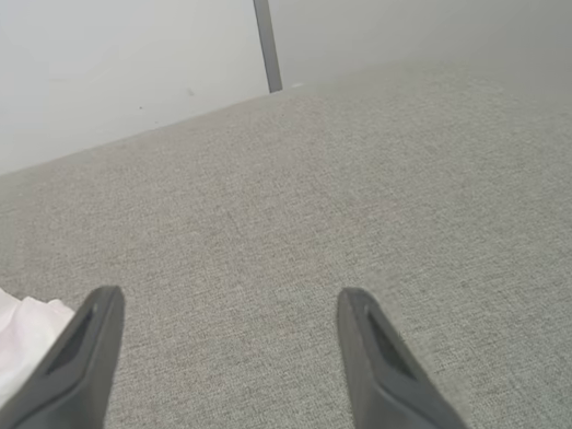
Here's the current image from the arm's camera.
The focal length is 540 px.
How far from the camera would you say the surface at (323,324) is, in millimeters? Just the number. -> 246
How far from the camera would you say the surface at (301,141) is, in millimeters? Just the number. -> 388
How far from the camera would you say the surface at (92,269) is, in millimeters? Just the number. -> 296
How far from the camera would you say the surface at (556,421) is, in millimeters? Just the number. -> 203
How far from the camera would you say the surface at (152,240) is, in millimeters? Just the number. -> 310
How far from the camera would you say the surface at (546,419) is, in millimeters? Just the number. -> 204
